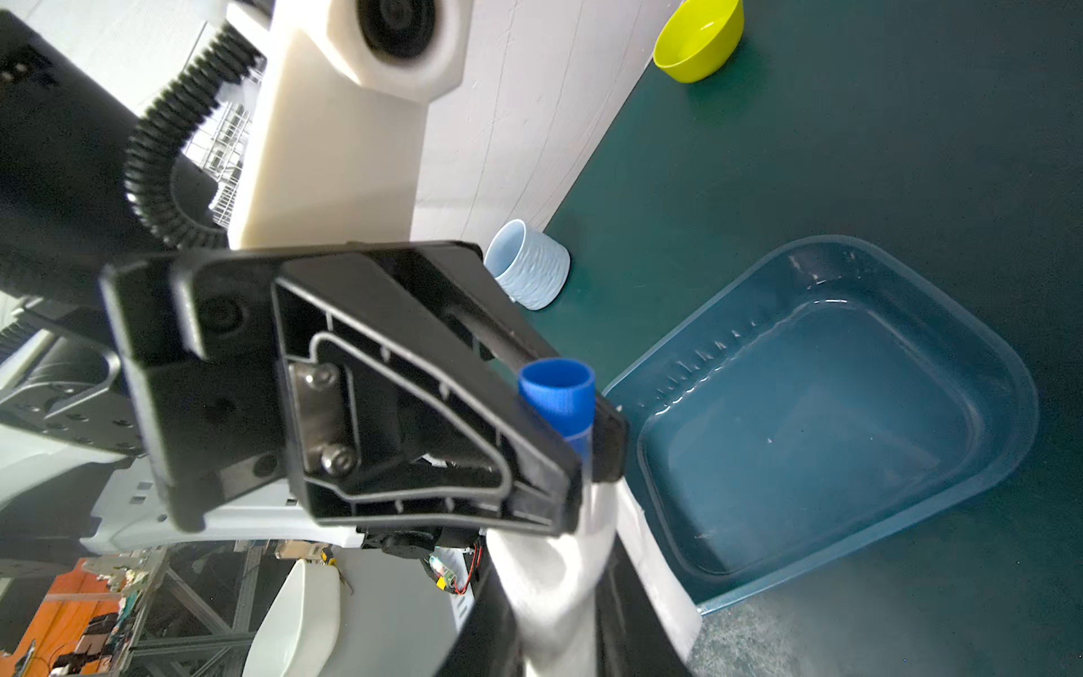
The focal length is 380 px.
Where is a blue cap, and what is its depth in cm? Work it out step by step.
Location: (554, 382)
Edge pixels: (524, 398), (594, 398)
Apparent span = 594 - 524 = 70 px
True span ≈ 1.5 cm
Distance = focal length × true span / apparent span = 380 × 1.5 / 70 = 8.1 cm
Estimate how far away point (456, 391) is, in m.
0.079
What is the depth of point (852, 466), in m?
0.248
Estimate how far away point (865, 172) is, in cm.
31.6
